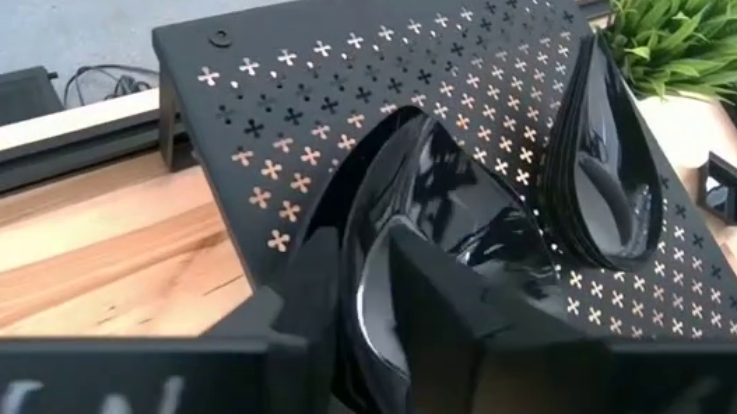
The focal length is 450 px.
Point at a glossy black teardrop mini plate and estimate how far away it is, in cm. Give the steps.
Location: (603, 196)
Edge pixels: (568, 91), (626, 268)
Size in pixels = sqrt((626 - 568)^2 + (268 - 91)^2) = 186 px
True size ≈ 7.5 cm
Distance = focal length * true size / size in pixels = 450 * 7.5 / 186 = 18.1 cm
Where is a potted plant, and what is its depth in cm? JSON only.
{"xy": [687, 32], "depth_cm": 28.8}
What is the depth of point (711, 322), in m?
0.21
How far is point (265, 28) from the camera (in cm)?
17.7
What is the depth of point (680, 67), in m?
0.30
